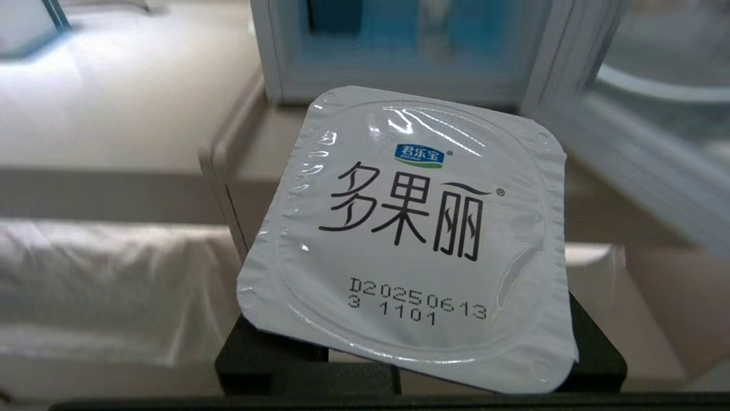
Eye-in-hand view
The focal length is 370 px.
Next: depth of the spot at pixel (x=157, y=351) minus depth of the spot at pixel (x=106, y=87). Measure in cm. A rough figure will do. Answer: 21 centimetres.
Next: depth of the spot at pixel (x=90, y=362) minus depth of the spot at pixel (x=434, y=70). Measure in cm. A rough figure will do. Answer: 32 centimetres.
Next: depth of the spot at pixel (x=77, y=281) minus depth of the spot at pixel (x=605, y=176). Measure in cm. A rough figure will do. Answer: 37 centimetres.
At what distance from the camera does the spot at pixel (x=228, y=165) appear? Measure in cm. A rough figure will do. Answer: 42 centimetres.
Quick check: how far is the spot at pixel (x=106, y=87) from the spot at pixel (x=77, y=281)? Measure in cm. A rough figure will do. Answer: 43 centimetres.
